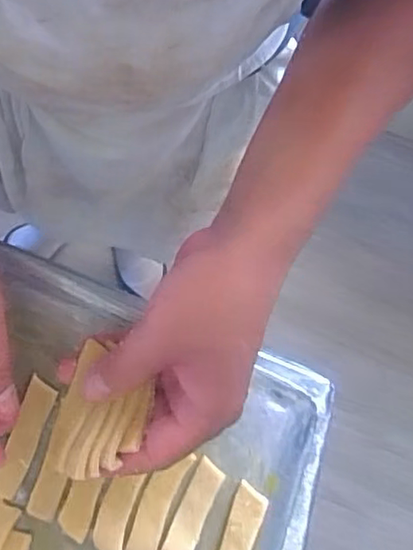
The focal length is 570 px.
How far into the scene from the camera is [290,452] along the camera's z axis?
36.0 cm

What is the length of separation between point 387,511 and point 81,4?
1283mm

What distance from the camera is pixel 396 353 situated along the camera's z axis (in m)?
1.435

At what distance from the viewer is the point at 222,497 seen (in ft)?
1.147

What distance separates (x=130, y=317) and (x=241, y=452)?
9.9 cm

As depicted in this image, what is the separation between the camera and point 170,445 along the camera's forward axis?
0.293 meters

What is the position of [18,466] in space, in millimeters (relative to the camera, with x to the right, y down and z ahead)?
(-106, 101, 333)

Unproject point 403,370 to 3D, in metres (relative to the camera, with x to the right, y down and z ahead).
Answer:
(0.433, 0.191, 1.418)

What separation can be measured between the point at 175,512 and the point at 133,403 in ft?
0.232

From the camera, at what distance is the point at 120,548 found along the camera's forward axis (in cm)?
33.2

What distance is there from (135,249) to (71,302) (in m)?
0.419

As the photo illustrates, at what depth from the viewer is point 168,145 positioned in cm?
48.3

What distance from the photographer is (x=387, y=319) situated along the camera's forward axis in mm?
1479

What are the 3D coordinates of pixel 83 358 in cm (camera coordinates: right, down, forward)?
(-6.7, 4.0, 31.1)

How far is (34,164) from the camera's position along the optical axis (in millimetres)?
539

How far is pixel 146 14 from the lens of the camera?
9.68 inches
